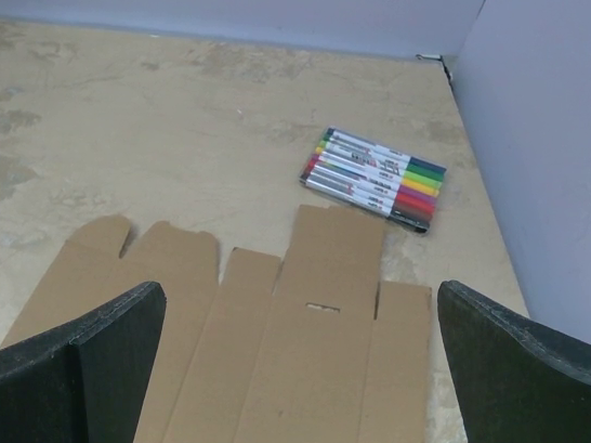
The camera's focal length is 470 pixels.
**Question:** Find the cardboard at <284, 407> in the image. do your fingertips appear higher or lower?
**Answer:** In the image, the fingertips appear higher than the cardboard at <284, 407>.

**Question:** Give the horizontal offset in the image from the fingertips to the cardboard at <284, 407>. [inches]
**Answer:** My estimate is 0.6 inches to the left.

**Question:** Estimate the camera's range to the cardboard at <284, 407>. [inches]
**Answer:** The cardboard at <284, 407> sits about 14.3 inches away.

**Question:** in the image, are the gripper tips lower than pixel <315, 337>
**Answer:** No.

